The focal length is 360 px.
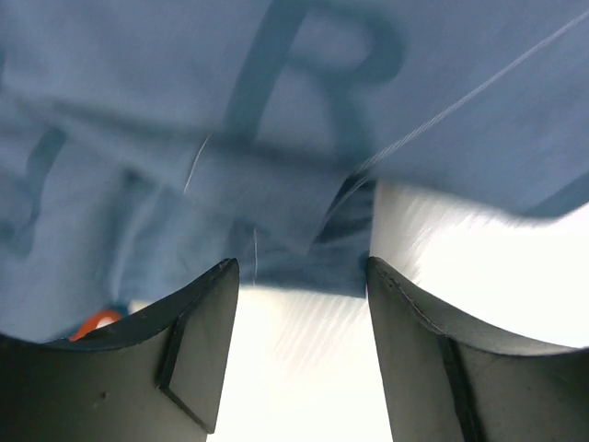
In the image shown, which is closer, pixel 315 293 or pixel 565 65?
pixel 565 65

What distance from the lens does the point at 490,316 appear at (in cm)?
14.2

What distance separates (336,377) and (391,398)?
2.41 inches

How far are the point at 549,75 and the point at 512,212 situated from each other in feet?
0.148

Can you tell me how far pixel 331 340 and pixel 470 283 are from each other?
63mm

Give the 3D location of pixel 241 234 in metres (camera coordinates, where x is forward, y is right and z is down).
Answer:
(0.148, -0.024, 0.005)

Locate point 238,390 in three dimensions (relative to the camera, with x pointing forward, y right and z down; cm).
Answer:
(17.9, -3.0, 8.5)

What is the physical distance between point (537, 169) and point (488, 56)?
0.040 m

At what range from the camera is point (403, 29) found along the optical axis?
4.18 inches

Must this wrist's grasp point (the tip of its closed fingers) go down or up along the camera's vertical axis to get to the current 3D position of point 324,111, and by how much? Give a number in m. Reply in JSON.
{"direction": "up", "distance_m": 0.055}

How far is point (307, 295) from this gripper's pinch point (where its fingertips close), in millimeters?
15

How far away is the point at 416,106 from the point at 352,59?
0.082 ft

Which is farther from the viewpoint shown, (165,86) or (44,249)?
(44,249)

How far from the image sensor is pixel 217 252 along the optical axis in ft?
0.500

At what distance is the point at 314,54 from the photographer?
0.366ft

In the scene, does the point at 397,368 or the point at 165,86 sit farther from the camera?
the point at 165,86

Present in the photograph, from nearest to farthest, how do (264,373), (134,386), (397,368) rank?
(134,386) < (397,368) < (264,373)

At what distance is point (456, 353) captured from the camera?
0.062 metres

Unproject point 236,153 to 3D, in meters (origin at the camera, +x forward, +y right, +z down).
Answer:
(0.131, -0.023, -0.025)

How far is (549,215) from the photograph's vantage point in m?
0.124

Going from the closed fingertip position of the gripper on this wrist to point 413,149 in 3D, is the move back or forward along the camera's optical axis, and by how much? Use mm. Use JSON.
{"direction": "back", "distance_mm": 30}

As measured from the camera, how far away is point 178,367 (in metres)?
0.080

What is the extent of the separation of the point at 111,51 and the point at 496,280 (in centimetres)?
16.2

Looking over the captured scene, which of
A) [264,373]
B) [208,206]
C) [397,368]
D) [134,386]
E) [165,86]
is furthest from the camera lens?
[264,373]

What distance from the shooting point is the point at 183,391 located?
0.275ft

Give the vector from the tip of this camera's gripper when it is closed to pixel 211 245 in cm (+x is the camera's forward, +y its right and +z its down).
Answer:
(0.3, -3.8, -0.9)

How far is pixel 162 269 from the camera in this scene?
6.28 inches
